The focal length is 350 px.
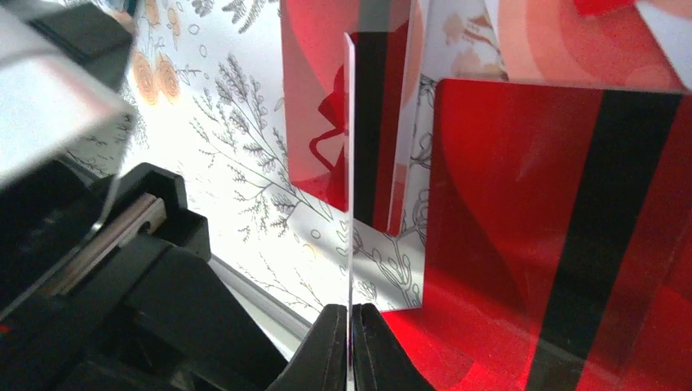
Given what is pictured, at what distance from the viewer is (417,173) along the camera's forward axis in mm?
104

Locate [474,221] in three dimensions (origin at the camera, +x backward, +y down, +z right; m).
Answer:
(-0.095, 0.006, 0.035)

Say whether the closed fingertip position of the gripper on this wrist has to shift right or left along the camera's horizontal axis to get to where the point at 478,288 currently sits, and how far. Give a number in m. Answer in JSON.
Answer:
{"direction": "right", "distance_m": 0.036}

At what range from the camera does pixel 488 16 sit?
0.250 ft

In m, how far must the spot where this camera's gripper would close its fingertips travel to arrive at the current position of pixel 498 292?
0.04

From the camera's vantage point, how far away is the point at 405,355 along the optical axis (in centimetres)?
6.5

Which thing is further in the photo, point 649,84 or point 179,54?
point 179,54

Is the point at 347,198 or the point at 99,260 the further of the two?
the point at 347,198

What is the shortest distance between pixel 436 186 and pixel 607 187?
0.04m

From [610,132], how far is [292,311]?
0.17 metres

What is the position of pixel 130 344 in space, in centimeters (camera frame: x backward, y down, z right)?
(-8.8, 3.7, -5.5)

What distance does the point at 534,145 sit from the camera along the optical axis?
0.255ft

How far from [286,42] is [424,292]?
0.328ft

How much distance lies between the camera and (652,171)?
64 millimetres

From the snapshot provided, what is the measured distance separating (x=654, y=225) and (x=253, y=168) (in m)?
0.15

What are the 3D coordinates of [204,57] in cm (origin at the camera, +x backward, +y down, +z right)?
(-17.1, -6.9, -7.0)

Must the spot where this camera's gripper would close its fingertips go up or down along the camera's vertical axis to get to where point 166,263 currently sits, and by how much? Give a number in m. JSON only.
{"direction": "up", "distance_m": 0.018}

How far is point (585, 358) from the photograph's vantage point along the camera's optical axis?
85 mm

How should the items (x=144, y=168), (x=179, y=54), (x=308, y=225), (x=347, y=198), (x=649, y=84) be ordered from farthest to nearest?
1. (x=179, y=54)
2. (x=308, y=225)
3. (x=347, y=198)
4. (x=144, y=168)
5. (x=649, y=84)

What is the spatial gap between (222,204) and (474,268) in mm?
162

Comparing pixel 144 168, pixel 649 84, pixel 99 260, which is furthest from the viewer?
pixel 144 168

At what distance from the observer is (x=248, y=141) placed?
0.17m

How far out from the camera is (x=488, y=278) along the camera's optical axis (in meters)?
0.10

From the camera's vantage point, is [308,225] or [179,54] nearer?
[308,225]

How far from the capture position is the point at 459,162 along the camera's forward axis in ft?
0.30

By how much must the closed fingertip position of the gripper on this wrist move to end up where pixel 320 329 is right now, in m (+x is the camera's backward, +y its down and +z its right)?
(0.019, -0.005, -0.008)

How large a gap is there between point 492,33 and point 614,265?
0.06 meters
